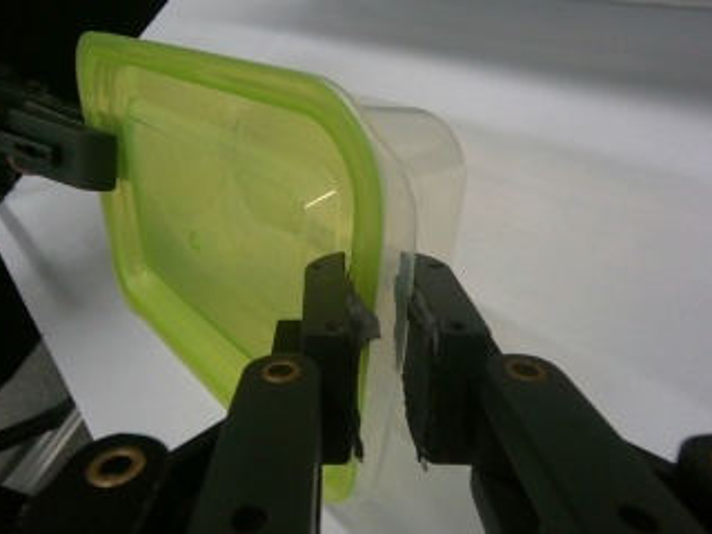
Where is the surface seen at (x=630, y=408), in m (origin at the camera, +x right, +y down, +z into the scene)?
(0.082, 0.042, 0.148)

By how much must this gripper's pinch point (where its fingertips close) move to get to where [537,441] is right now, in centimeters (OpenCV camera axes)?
(1.7, 1.3, -5.7)

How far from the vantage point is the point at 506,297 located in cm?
18.0

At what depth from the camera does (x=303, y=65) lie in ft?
0.984

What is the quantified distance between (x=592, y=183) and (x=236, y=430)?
0.171 metres

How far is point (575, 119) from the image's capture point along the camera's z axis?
199mm

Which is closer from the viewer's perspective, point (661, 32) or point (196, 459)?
point (196, 459)

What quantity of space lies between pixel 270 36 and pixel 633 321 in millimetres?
290

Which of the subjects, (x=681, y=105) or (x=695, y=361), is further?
(x=681, y=105)

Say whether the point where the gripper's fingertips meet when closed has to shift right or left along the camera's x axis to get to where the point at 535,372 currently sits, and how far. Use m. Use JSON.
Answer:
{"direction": "right", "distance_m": 0.023}

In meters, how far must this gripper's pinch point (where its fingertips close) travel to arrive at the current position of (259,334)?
0.092

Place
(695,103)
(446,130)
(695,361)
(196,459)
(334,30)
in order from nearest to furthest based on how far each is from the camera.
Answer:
(196,459)
(695,361)
(695,103)
(446,130)
(334,30)

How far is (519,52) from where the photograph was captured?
0.227 meters

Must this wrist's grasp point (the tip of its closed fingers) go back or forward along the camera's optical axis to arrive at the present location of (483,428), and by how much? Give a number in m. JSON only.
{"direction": "back", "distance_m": 0.039}

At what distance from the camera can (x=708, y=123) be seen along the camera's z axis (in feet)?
0.572

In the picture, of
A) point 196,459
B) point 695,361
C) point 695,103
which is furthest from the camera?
point 695,103

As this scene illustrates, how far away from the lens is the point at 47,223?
36.5cm

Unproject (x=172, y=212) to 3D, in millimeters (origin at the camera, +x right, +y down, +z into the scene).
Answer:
(-73, -22, 188)

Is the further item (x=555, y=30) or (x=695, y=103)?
(x=555, y=30)

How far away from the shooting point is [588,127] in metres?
0.195

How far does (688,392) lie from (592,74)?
13.1 cm

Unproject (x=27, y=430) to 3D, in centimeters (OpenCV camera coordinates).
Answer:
(-75.4, 37.6, 106.8)

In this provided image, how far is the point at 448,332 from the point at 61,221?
372 mm

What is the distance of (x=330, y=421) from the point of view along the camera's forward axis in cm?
7.5

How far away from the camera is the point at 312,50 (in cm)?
30.3

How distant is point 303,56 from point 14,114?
0.179 meters
